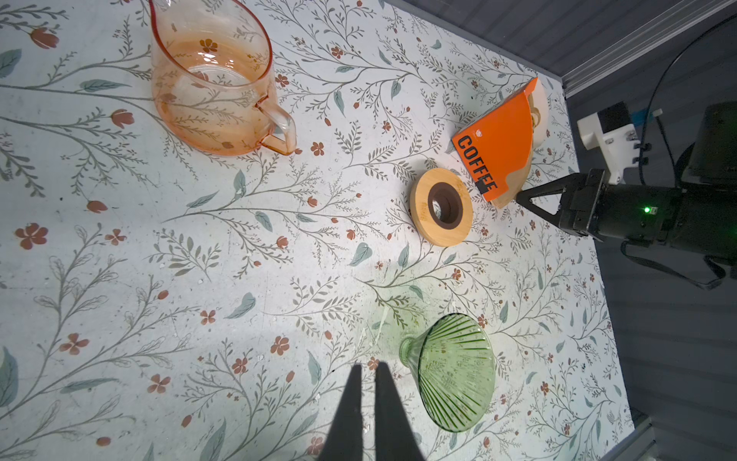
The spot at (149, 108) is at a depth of 232 mm.
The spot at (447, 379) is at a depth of 285 mm.
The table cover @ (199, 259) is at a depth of 231 mm.
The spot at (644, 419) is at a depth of 535 mm.
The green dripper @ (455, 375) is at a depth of 281 mm.
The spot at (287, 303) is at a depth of 259 mm.
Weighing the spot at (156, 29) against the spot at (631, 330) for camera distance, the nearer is the spot at (156, 29).
